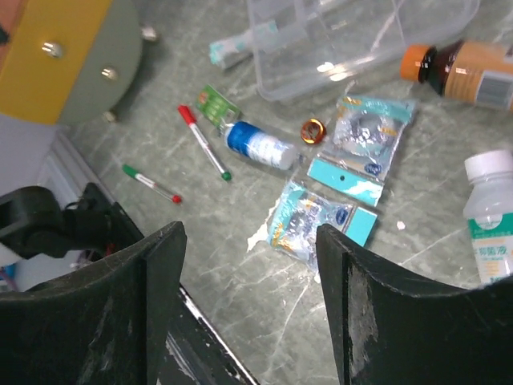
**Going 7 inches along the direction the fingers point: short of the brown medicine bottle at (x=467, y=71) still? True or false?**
false

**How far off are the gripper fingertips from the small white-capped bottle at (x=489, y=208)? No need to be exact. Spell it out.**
seven inches

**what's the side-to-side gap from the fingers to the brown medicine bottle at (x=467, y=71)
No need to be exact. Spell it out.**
right six inches

